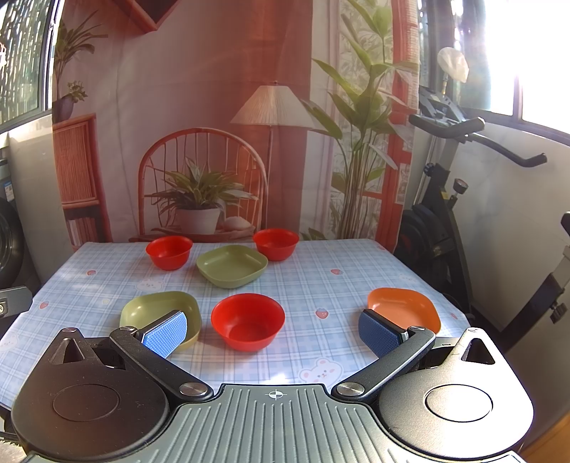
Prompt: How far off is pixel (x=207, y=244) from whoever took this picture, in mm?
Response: approx. 774 mm

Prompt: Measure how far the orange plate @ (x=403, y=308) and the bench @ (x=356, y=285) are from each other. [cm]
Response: approx. 12.7 cm

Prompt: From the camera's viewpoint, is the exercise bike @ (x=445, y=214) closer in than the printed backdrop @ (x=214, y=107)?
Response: no

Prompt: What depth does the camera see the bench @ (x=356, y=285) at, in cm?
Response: approx. 60.2 cm

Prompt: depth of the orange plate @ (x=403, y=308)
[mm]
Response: approx. 516 mm

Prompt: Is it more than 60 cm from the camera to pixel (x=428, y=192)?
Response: yes

